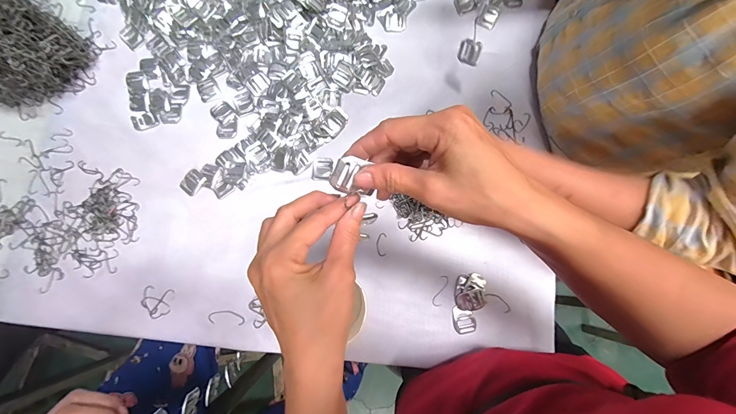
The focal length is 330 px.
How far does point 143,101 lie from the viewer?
50.9cm

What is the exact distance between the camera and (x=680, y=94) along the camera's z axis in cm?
30.9

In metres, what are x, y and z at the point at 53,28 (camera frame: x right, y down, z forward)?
(-0.459, -0.261, 0.478)

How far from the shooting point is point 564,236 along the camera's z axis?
0.207m

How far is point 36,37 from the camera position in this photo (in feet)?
1.504

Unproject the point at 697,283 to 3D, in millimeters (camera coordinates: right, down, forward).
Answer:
(229, 53, 228)

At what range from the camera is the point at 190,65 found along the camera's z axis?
1.713 ft

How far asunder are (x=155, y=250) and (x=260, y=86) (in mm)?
288

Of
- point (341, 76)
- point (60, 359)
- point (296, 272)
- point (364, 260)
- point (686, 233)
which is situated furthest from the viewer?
point (60, 359)

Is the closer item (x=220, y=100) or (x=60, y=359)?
(x=220, y=100)

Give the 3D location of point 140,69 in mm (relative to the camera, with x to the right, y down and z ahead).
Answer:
(-361, -218, 521)

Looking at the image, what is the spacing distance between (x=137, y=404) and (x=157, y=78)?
504 millimetres

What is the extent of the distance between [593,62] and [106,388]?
0.825 metres

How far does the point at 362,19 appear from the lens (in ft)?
1.758

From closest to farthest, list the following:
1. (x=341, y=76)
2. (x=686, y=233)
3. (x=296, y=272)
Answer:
1. (x=296, y=272)
2. (x=686, y=233)
3. (x=341, y=76)

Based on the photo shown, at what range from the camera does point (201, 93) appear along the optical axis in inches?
20.23

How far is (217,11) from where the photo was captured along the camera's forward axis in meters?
0.534

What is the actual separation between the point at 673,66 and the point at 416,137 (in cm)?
28.5

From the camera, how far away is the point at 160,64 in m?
0.522

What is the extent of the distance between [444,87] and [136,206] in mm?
500

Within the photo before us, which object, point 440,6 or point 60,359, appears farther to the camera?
point 60,359

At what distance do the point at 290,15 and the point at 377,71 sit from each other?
162mm

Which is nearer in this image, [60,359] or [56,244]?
[56,244]
